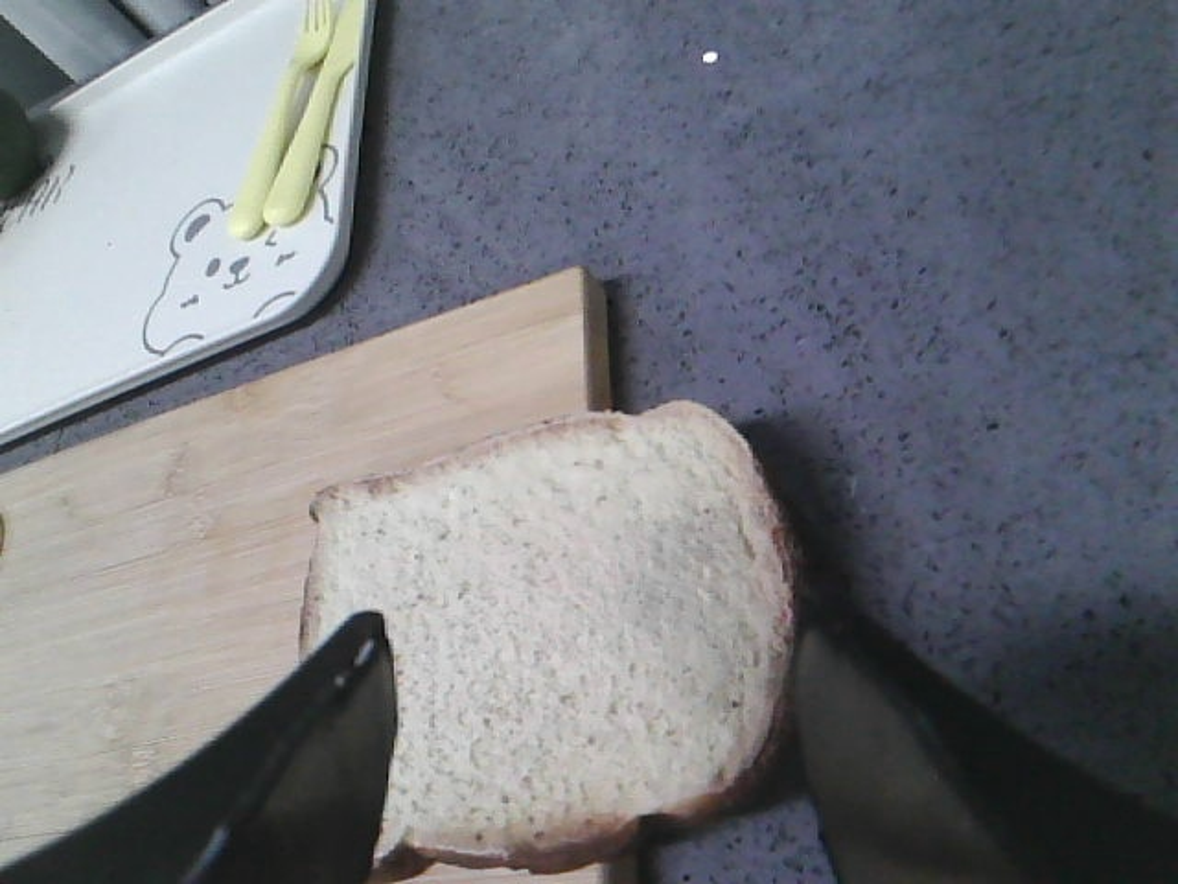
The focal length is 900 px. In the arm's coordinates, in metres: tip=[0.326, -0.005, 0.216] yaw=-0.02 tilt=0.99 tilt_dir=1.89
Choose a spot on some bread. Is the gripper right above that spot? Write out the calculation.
Bread: pixel (554, 608)
Where the gripper would land: (835, 796)
Offset right in the picture ≈ -0.052 m
Offset up in the picture ≈ 0.041 m
Picture right, in the arm's axes = (cos(yaw), sin(yaw)) = (cos(-0.02), sin(-0.02)) = (1.000, -0.020)
Picture up, in the arm's axes = (-sin(yaw), cos(yaw)) = (0.020, 1.000)
Move = offset right · picture right + offset up · picture up = -0.052 · (1.000, -0.020) + 0.041 · (0.020, 1.000) = (-0.051, 0.042) m
Goal = tip + move = (0.326, -0.005) + (-0.051, 0.042) = (0.275, 0.037) m
Length of the move = √((-0.051)² + 0.042²) = 0.066 m
Lined up (within 0.02 m)? 0.066 ≥ 0.02, so no
